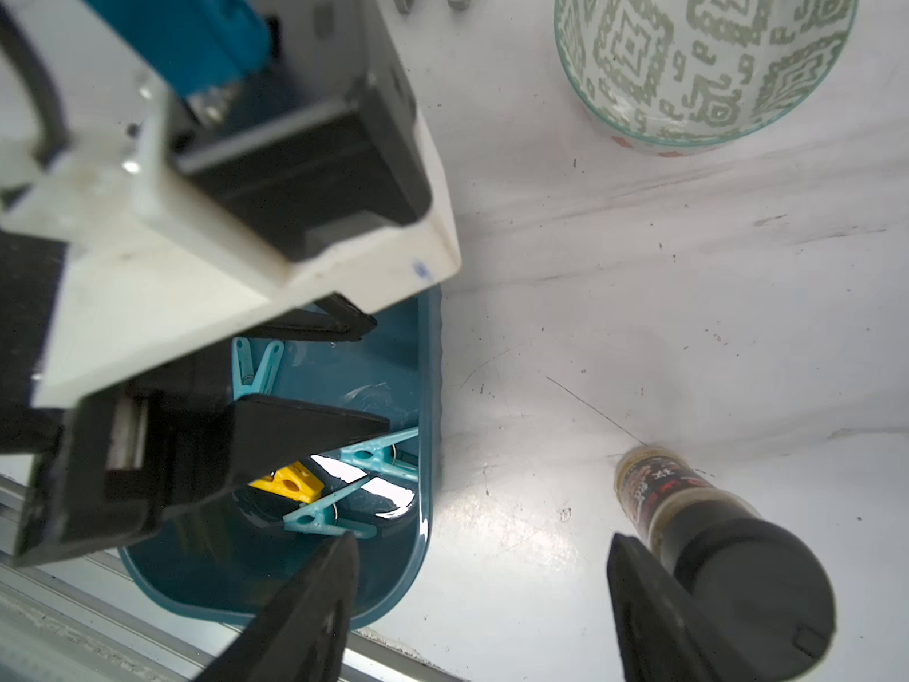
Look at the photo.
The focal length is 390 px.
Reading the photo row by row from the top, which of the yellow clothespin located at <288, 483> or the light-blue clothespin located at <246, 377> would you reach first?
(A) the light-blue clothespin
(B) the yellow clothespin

A

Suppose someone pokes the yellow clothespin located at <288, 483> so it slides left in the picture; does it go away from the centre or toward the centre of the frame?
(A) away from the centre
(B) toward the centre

A

